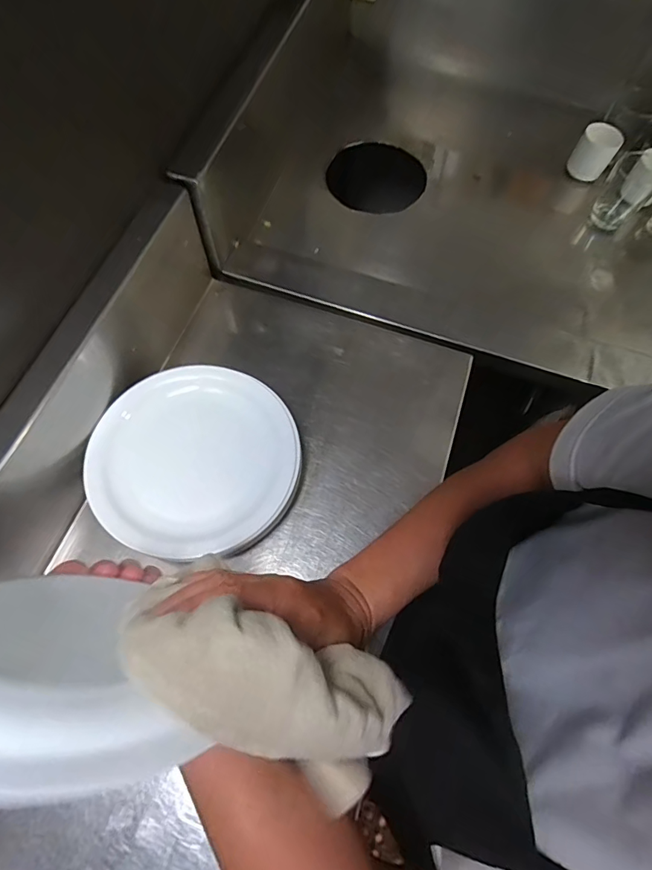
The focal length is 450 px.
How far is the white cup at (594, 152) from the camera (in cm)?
77.0
